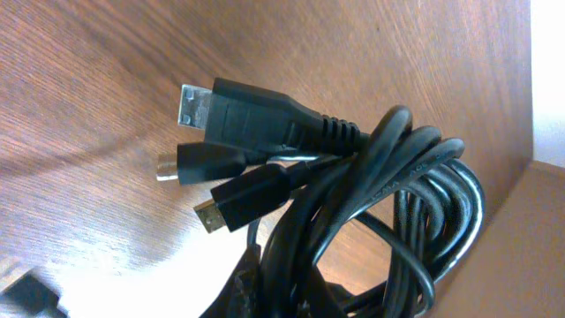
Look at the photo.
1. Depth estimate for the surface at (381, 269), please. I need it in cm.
I'd say 45.9 cm.
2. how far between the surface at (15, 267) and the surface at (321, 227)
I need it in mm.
Close to 196 mm.
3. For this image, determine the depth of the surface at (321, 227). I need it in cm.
It's 7.8 cm away.
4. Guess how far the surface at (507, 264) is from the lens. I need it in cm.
Its depth is about 68.8 cm.
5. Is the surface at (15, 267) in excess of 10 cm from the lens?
yes
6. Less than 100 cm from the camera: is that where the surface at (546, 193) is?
yes
